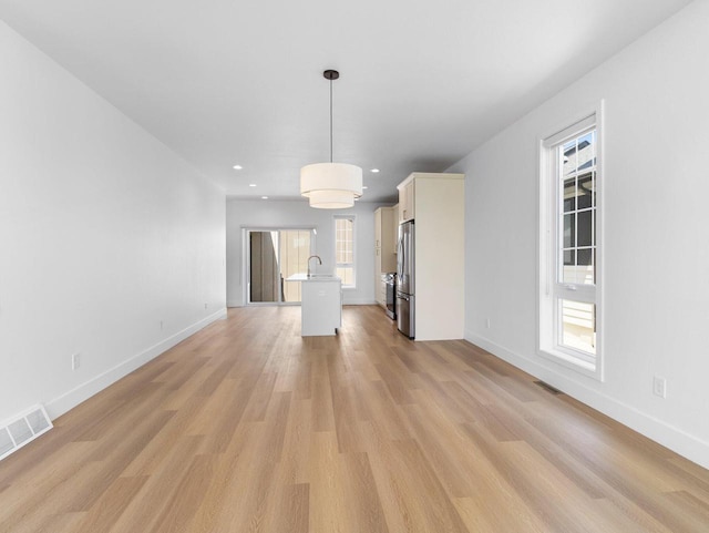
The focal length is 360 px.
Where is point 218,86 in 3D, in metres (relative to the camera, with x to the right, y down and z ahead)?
(-1.16, -1.53, 3.04)

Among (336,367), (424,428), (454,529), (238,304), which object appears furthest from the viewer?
(238,304)

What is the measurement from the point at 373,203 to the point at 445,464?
7.46 meters

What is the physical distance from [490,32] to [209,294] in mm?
5741

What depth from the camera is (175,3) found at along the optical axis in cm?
206

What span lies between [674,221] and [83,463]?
3763 mm

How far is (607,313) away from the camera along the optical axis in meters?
2.67

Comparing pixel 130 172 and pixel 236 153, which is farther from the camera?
pixel 236 153

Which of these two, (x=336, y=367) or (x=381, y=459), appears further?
(x=336, y=367)

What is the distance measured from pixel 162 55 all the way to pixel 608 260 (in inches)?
142

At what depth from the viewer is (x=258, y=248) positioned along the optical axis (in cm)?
895

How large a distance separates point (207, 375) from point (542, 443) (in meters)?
2.98

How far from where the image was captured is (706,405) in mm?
1998

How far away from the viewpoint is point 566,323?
3324 mm

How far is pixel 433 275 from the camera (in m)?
5.06

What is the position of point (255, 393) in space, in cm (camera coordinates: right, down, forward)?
(-86, 110, 307)

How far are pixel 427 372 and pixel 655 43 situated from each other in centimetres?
309

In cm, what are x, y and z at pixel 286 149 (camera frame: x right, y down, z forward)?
(-91, -156, 474)

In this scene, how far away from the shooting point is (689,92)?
82.6 inches

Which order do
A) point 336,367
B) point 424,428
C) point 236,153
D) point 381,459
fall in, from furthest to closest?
point 236,153 > point 336,367 > point 424,428 > point 381,459

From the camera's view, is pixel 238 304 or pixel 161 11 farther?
pixel 238 304

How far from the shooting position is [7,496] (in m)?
1.72

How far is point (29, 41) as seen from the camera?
2393 millimetres
